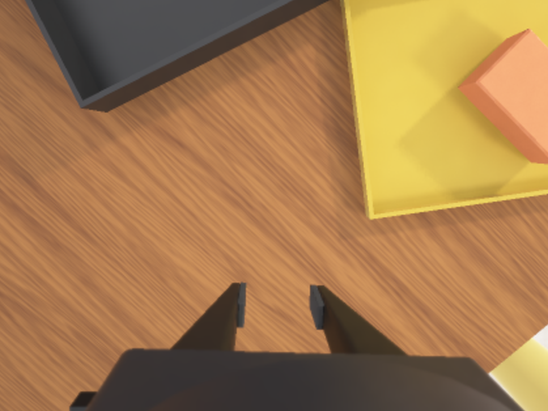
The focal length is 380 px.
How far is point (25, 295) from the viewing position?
0.921 ft

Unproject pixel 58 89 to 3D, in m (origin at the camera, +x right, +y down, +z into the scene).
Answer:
(-0.148, -0.080, 0.255)

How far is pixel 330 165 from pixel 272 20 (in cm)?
9.9

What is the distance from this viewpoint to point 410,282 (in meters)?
0.27

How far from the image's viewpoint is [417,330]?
280 mm

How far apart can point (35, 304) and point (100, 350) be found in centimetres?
5.9

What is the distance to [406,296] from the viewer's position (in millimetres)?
276

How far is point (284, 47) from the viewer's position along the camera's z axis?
0.814 ft

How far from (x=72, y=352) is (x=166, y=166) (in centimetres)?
16.3

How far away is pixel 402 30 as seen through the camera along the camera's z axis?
0.795 feet

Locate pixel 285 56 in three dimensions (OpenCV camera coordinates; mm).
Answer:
(8, -98, 249)

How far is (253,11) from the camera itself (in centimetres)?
24.2

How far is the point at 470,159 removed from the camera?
255 mm
